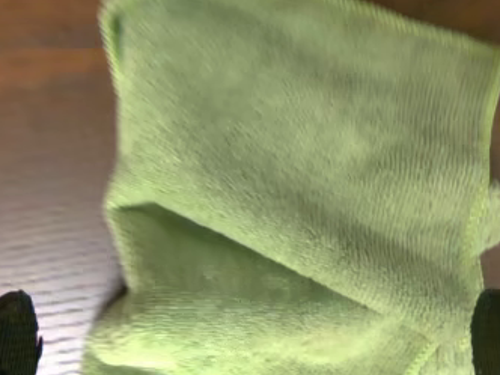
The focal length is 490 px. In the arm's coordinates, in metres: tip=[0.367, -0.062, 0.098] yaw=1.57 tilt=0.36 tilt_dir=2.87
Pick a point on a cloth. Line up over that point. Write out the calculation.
Cloth: at (306, 205)
Going straight down, the gripper lands at: (224, 228)
Error right in the image ≈ 0.030 m
Error up in the image ≈ 0.007 m
Image right, in the arm's axes = (cos(yaw), sin(yaw)) = (cos(1.57), sin(1.57)) = (0.001, 1.000)
Image up, in the arm's axes = (-sin(yaw), cos(yaw)) = (-1.000, 0.001)
Move = error right * image right + error up * image up = 0.030 * (0.001, 1.000) + 0.007 * (-1.000, 0.001) = (-0.007, 0.030) m
Target = tip + move = (0.367, -0.062) + (-0.007, 0.030) = (0.360, -0.032) m
Length of the move = sqrt((-0.007)^2 + 0.030^2) = 0.031 m
Already lined up (within 0.02 m)? 0.031 >= 0.02, so no
